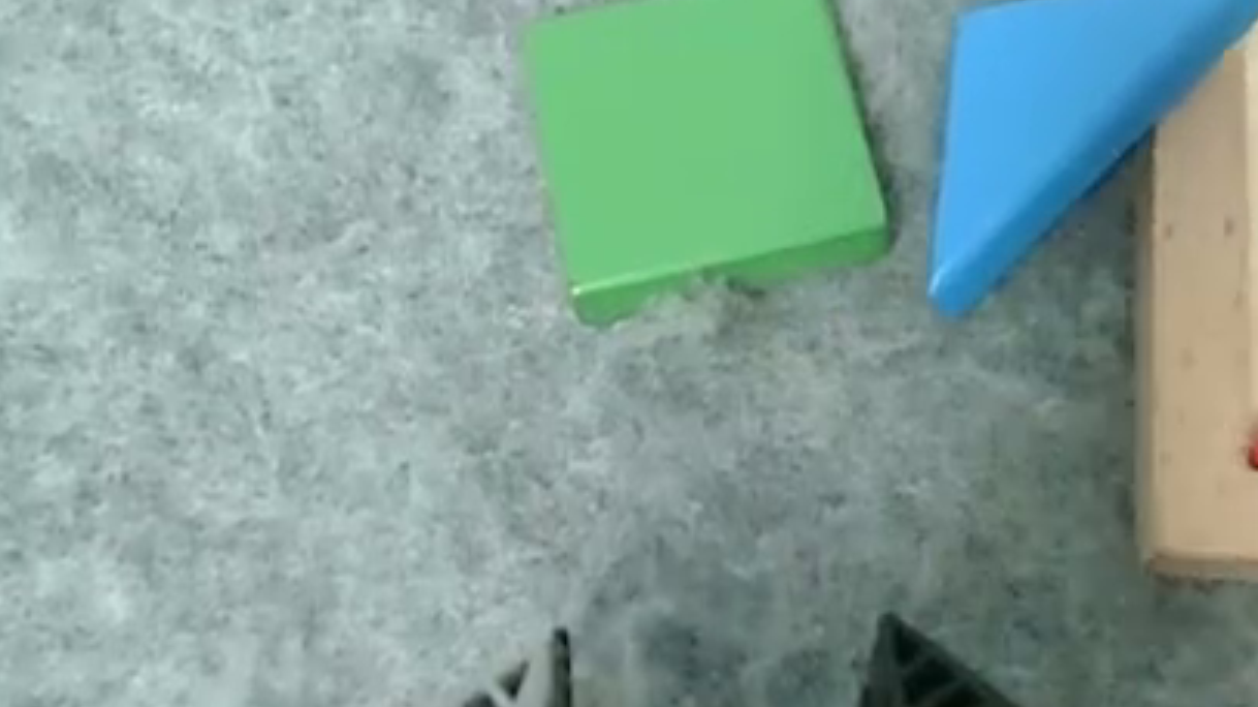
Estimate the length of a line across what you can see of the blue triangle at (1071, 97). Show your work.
Real size ≈ 2.2 cm
Opposite edges: (986, 10), (1125, 151)
Size in pixels = √((1125 - 986)² + (151 - 10)²) = 198 px
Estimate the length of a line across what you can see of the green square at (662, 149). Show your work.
Real size ≈ 3.5 cm
Opposite edges: (548, 177), (856, 104)
Size in pixels = √((856 - 548)² + (177 - 104)²) = 317 px
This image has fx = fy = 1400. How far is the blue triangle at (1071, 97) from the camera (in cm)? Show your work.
Distance = focal length · real size / size in pixels = 1400 · 2.2 / 198 = 15.6 cm
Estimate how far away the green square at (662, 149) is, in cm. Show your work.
Distance = focal length · real size / size in pixels = 1400 · 3.5 / 317 = 15.5 cm
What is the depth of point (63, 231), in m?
0.170
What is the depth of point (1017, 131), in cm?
14.9
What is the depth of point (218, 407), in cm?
16.3
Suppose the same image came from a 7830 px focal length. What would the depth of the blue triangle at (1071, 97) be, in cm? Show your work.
Distance = focal length · real size / size in pixels = 7830 · 2.2 / 198 = 87.0 cm
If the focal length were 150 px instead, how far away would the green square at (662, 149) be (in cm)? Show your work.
Distance = focal length · real size / size in pixels = 150 · 3.5 / 317 = 1.7 cm
